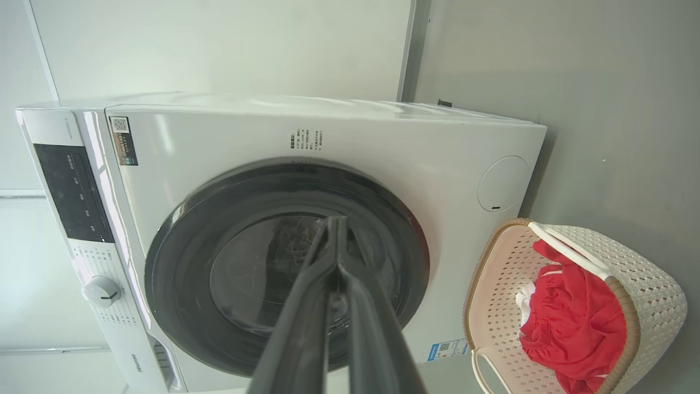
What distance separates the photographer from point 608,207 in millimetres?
407

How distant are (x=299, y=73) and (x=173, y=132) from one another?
69.8 centimetres

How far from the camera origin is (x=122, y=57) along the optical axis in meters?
0.83

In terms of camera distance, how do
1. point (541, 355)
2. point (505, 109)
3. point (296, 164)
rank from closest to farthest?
1. point (296, 164)
2. point (541, 355)
3. point (505, 109)

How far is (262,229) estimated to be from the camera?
1.519 feet

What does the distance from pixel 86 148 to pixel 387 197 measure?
0.45 metres

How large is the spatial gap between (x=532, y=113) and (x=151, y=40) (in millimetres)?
1099

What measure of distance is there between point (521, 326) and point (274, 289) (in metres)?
0.49

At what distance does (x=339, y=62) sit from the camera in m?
0.95

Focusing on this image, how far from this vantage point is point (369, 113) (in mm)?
438

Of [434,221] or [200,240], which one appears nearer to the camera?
[200,240]

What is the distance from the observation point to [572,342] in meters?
0.40

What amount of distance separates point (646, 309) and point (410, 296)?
0.33 metres

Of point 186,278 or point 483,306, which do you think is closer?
point 186,278

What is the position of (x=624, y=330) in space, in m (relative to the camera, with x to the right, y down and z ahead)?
(0.351, 0.143, 0.334)

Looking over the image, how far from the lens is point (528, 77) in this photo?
1.791ft

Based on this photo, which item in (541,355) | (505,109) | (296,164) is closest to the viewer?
(296,164)

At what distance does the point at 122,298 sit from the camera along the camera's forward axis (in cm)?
49.5

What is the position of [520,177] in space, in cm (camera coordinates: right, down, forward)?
(31.6, -7.9, 50.5)

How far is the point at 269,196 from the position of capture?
41.3cm

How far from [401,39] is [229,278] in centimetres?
95.4

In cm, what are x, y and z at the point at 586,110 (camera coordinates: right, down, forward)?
(38.6, -17.9, 43.4)
